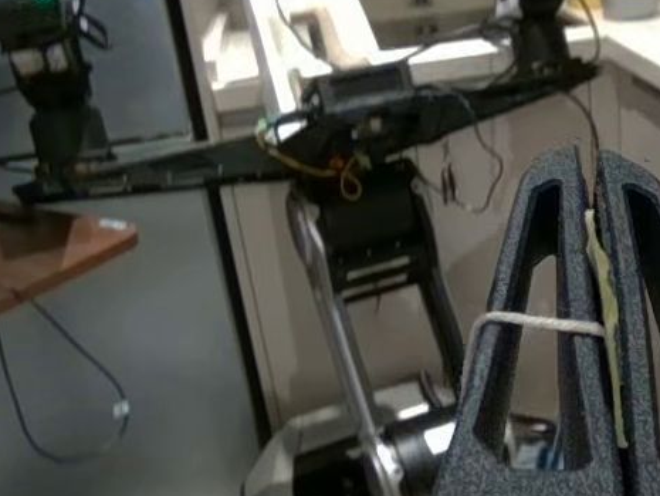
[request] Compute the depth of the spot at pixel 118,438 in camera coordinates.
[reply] 1.78 metres
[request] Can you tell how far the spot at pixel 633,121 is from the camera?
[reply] 1.53 metres
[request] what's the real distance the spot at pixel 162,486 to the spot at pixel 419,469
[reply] 0.79 metres
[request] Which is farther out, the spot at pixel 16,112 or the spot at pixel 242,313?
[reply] the spot at pixel 242,313
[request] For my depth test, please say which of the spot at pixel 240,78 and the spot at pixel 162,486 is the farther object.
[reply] the spot at pixel 162,486
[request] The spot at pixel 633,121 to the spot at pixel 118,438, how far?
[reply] 1.08 metres
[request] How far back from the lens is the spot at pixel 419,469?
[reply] 1.18 metres
